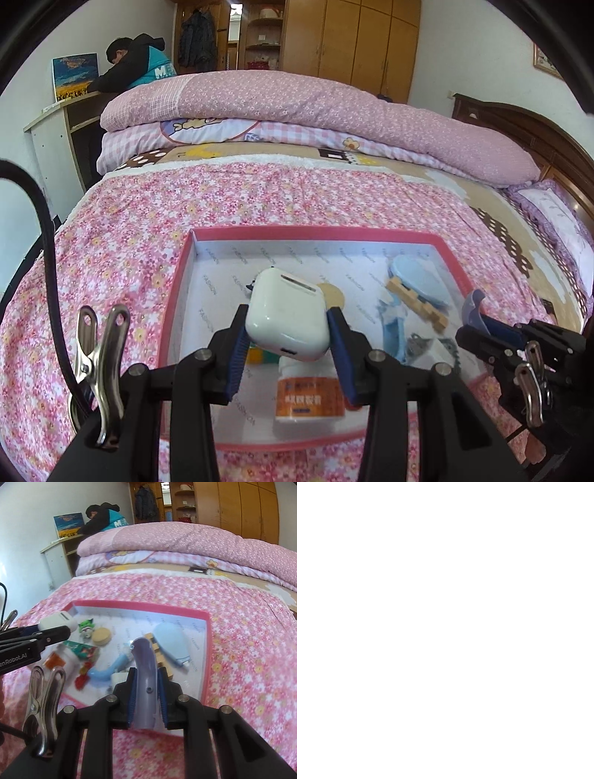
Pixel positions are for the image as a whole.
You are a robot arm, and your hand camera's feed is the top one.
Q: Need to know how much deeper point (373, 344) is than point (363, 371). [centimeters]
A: 9.6
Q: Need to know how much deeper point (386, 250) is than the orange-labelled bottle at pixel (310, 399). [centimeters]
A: 14.2
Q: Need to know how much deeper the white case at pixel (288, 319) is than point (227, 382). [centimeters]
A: 3.2
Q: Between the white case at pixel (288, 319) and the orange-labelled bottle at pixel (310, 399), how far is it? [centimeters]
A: 4.9
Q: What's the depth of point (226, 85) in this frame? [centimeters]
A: 47.2
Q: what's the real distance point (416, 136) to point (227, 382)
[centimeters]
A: 76.1
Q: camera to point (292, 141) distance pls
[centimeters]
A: 55.5
